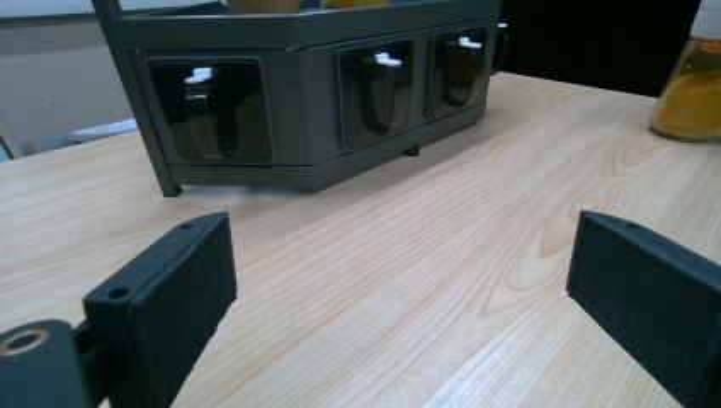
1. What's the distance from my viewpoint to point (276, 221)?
294 millimeters or so.
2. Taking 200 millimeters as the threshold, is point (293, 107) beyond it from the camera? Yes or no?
yes
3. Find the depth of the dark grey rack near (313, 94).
I'd estimate 278 millimeters.
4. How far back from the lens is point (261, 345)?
About 193 millimeters.
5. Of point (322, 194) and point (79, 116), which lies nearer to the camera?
Pretty sure it's point (322, 194).
